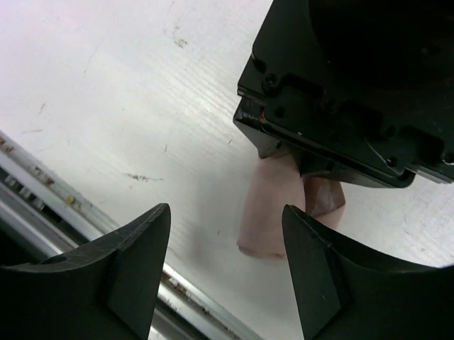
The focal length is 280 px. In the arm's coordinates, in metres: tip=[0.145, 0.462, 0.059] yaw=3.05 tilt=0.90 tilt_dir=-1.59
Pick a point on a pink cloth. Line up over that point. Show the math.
Pink cloth: pixel (278, 185)
Where the gripper would land: (227, 197)
Offset right in the image ≈ 0.033 m
Offset up in the image ≈ 0.009 m
Image right, in the arm's axes = (cos(yaw), sin(yaw)) = (cos(3.05), sin(3.05)) = (-0.996, 0.091)
Image up, in the arm's axes = (-sin(yaw), cos(yaw)) = (-0.091, -0.996)
Move = offset right × image right + offset up × image up = 0.033 × (-0.996, 0.091) + 0.009 × (-0.091, -0.996) = (-0.034, -0.006) m
Target = tip + move = (0.145, 0.462) + (-0.034, -0.006) = (0.111, 0.456) m
Length of the move = √((-0.034)² + (-0.006)²) = 0.035 m
Lined up before the move (within 0.02 m)? 0.035 ≥ 0.02, so no
